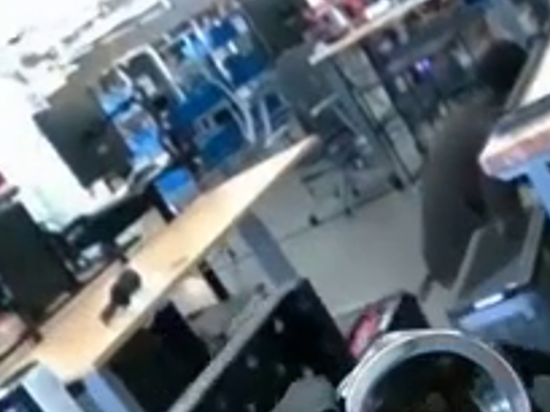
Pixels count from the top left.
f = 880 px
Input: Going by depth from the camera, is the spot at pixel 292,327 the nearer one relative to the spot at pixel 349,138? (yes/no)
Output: Yes.
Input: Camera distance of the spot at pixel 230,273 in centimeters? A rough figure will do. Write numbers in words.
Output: Four hundred sixty-two centimetres.
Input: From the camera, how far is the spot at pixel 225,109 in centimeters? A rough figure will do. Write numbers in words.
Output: Five hundred eighteen centimetres.
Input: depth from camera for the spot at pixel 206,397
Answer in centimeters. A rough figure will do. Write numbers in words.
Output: Thirty-one centimetres.
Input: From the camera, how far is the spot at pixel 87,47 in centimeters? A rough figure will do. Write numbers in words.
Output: Five hundred twenty-one centimetres.
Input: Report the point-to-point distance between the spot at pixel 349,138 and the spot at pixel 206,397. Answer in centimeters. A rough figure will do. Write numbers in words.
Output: Four hundred ninety-four centimetres.
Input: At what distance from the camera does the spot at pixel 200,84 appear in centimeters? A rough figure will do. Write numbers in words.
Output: Five hundred eighteen centimetres.
